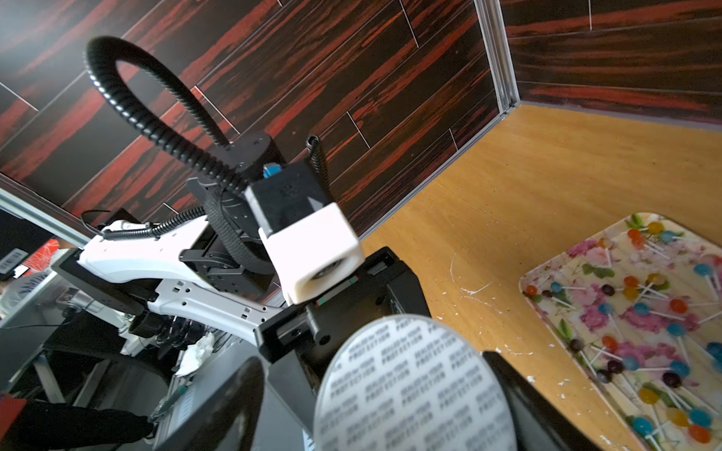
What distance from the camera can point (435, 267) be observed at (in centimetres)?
54.1

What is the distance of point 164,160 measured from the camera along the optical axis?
1.857 feet

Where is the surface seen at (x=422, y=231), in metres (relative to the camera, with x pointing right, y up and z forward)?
(0.151, -0.013, 0.623)

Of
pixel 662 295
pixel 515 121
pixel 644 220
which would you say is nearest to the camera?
pixel 662 295

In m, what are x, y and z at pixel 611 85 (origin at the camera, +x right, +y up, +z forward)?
(0.513, 0.267, 0.511)

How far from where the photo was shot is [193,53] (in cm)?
49.7

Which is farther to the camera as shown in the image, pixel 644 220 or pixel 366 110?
pixel 366 110

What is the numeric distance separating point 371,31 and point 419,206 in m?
0.402

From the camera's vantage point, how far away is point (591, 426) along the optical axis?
291 mm

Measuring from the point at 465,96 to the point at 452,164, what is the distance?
19.4cm

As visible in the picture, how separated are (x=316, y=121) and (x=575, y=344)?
618 mm

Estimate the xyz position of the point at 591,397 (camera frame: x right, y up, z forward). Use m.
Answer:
(0.276, -0.191, 0.304)

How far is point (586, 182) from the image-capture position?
18.32 inches

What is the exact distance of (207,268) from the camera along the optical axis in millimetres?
299

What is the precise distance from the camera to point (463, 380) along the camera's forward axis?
7.3cm

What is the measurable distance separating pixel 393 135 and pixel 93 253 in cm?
62.8

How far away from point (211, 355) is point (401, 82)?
3.000 feet

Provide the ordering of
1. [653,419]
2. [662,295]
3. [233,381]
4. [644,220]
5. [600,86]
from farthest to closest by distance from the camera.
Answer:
[600,86], [644,220], [662,295], [653,419], [233,381]

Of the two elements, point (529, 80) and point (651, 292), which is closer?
point (651, 292)

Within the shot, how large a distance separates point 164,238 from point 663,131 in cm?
79.1

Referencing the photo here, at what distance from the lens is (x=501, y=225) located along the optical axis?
51.2cm

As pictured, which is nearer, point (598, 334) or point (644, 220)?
point (598, 334)

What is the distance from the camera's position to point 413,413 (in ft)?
0.228
